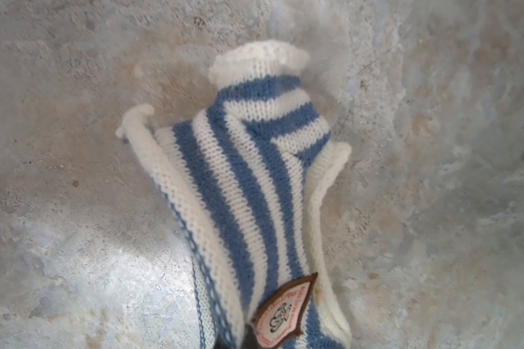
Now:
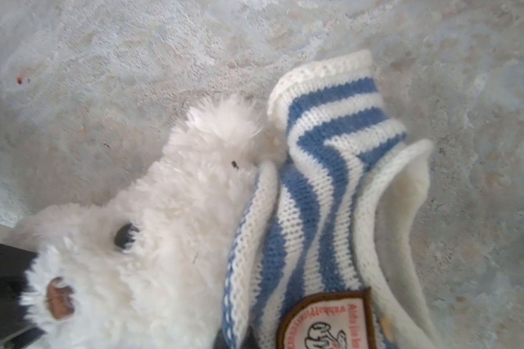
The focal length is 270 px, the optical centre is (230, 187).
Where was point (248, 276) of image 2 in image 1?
moved
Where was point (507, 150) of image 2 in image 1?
[439, 82]
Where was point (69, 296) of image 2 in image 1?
moved
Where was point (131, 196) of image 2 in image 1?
moved
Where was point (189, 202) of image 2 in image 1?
moved
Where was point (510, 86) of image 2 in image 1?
out of view
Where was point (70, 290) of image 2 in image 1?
moved
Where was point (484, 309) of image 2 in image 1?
[397, 284]
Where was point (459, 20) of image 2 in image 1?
out of view
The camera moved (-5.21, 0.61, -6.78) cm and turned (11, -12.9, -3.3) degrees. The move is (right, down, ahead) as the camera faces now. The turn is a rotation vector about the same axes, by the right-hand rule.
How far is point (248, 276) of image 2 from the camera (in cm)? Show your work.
Match in image 1: it moved, so can't triangulate
Estimated depth ~ 8.8 cm
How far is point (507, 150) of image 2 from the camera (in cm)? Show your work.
Match in image 1: (439, 82)
Lens distortion: small, but non-square pixels can throw off triangulation
Estimated depth ~ 18.1 cm
